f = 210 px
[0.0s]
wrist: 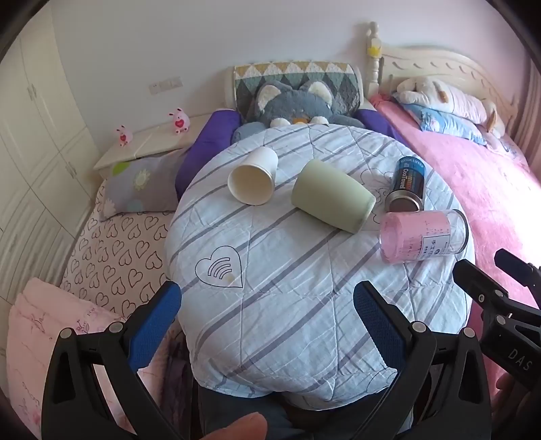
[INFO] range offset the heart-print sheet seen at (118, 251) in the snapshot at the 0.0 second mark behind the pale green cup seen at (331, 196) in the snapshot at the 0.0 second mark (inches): 23
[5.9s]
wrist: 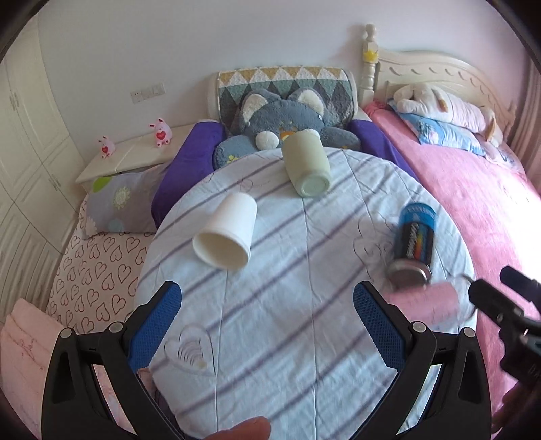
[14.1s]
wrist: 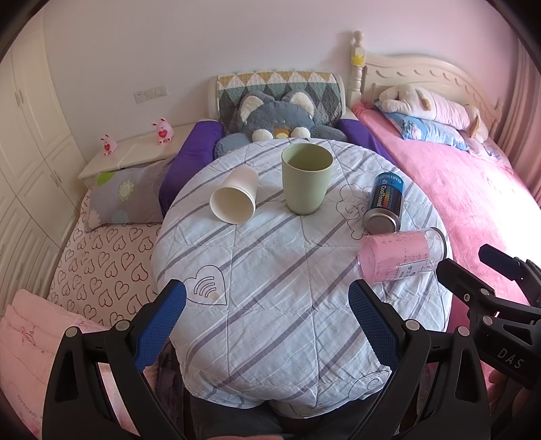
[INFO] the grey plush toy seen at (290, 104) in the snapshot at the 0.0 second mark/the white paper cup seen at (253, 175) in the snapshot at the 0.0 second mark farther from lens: grey plush toy
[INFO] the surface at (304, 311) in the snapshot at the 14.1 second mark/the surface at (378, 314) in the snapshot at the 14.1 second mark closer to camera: surface at (378, 314) in the snapshot at the 14.1 second mark
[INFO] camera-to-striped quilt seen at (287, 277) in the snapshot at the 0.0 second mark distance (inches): 10
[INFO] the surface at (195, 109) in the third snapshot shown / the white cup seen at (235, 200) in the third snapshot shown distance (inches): 46
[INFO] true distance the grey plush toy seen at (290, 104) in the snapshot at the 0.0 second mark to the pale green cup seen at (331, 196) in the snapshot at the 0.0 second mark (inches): 31
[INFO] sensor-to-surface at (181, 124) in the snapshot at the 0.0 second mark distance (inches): 43
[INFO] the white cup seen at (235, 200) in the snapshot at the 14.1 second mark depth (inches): 13
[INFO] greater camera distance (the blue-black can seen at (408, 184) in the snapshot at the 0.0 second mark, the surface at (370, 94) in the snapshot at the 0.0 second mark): surface at (370, 94) in the snapshot at the 0.0 second mark
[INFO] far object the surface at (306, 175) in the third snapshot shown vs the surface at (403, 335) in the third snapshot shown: surface at (306, 175) in the third snapshot shown
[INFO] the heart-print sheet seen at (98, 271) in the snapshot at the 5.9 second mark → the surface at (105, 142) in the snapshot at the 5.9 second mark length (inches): 36
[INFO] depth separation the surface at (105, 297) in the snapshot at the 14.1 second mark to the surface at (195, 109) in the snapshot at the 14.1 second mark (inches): 19
